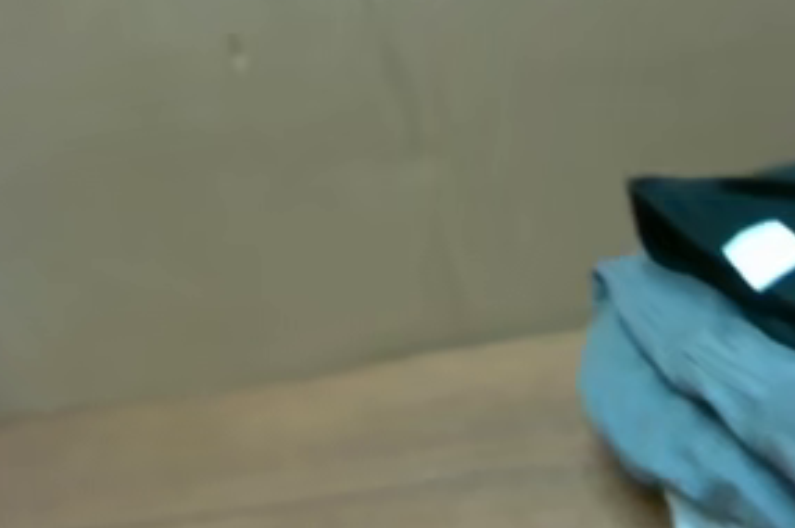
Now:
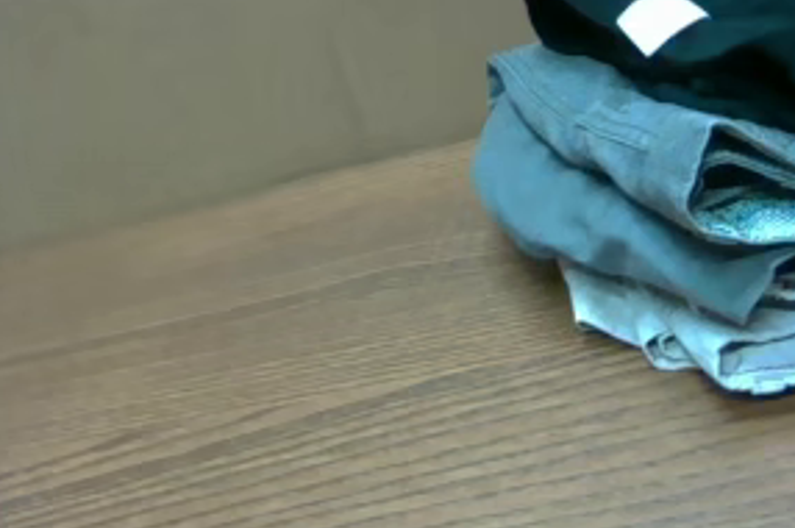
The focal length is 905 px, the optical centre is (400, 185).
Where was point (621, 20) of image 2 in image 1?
[728, 250]
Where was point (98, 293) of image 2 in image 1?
[204, 460]
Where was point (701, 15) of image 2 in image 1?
out of view
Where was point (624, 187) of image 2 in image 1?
[734, 430]
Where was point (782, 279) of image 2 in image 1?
out of view
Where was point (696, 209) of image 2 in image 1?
out of view
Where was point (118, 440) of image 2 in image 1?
out of view
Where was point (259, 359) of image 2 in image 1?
out of view
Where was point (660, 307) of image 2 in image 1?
out of view
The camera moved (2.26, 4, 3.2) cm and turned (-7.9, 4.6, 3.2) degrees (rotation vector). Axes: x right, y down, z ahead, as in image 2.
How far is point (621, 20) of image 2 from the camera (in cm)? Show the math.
Match in image 1: (728, 250)
Lens distortion: small
With the camera's turn undone = (728, 250) rotated by (7.9, -4.6, -3.2) degrees = (648, 109)
Shift in y = 109 − 20 = 89 px
Pixels from centre = 109 − 185 = -76 px
Depth = (focal length × move down − pixels from centre × move ahead) / shift = (905 × 4 − (-76) × 3.2) / 89 = (3620 − (-243.2)) / 89 = 3863.2 / 89 = 43.4 cm
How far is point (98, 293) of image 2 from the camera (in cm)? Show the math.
Match in image 1: (204, 460)
Lens distortion: small
With the camera's turn undone = (204, 460) rotated by (7.9, -4.6, -3.2) degrees = (146, 345)
Shift in y = 345 − 293 = 52 px
Pixels from centre = 345 − 185 = 160 px
Depth = (focal length × move down − pixels from centre × move ahead) / shift = (905 × 4 − 160 × 3.2) / 52 = (3620 − 512) / 52 = 3108 / 52 = 59.8 cm
